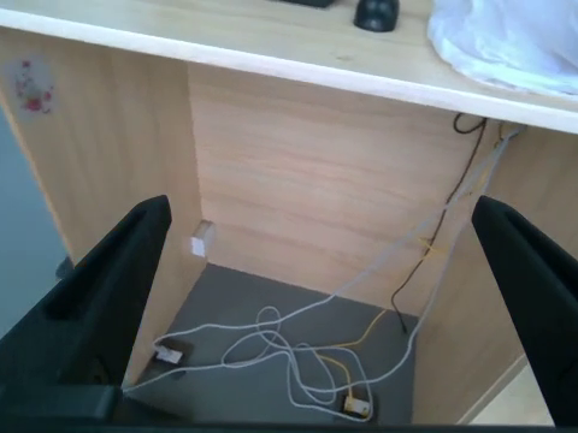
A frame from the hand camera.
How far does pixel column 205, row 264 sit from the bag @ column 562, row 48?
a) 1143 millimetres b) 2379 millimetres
a
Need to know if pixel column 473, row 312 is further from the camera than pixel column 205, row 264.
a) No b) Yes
a
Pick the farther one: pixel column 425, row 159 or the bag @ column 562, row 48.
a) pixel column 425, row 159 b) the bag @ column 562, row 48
a
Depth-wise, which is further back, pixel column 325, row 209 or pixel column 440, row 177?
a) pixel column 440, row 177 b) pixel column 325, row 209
b
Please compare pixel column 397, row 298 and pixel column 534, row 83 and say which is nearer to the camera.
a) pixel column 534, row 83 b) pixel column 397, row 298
a
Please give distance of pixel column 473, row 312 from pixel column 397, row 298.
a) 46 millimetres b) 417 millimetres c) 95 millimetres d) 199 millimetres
b
